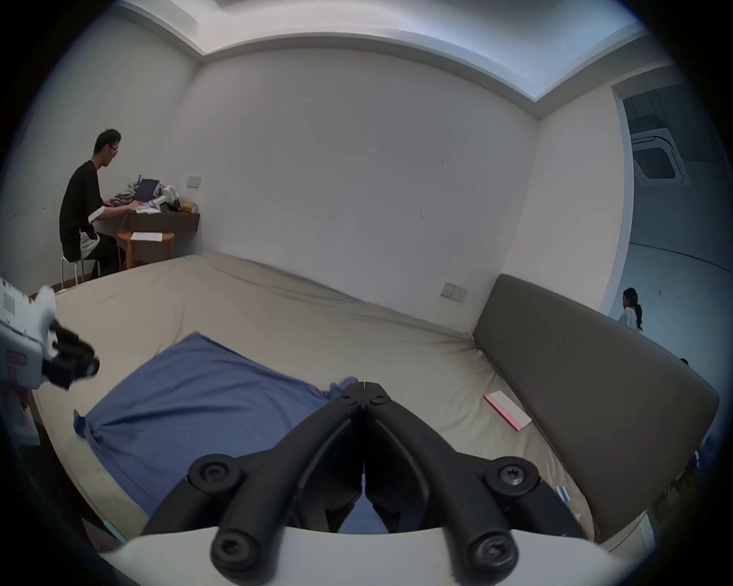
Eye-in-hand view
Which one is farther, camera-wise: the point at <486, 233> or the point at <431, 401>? The point at <486, 233>.
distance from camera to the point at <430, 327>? Roughly 1.33m.
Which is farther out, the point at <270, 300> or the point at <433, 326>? The point at <433, 326>.
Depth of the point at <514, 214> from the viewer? Roughly 1.21m.
